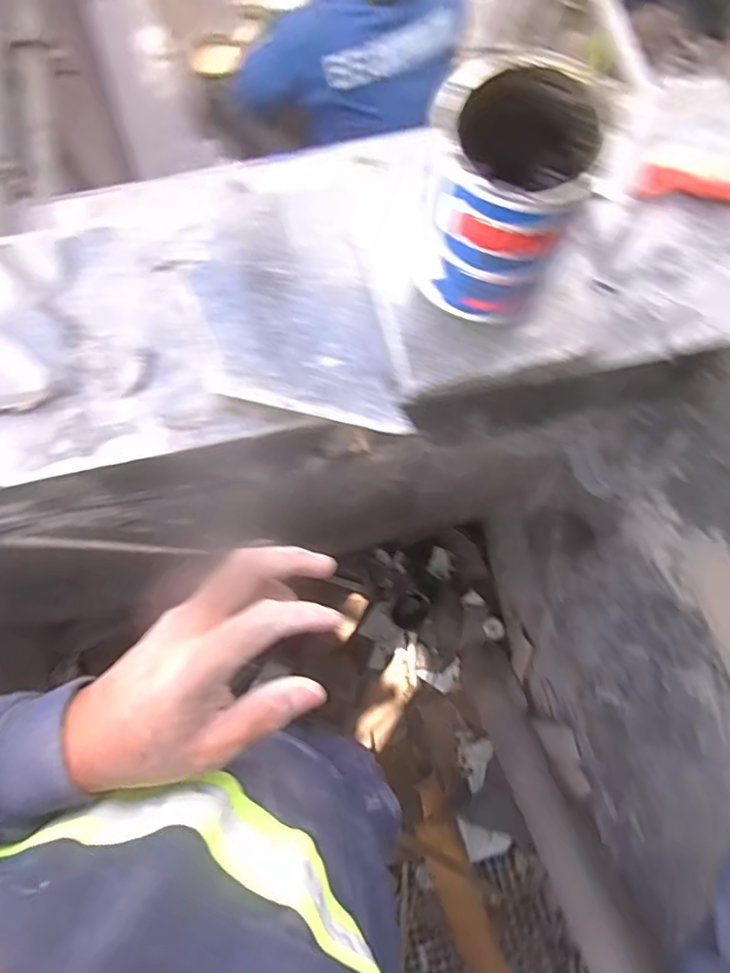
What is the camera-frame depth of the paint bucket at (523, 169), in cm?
35.6
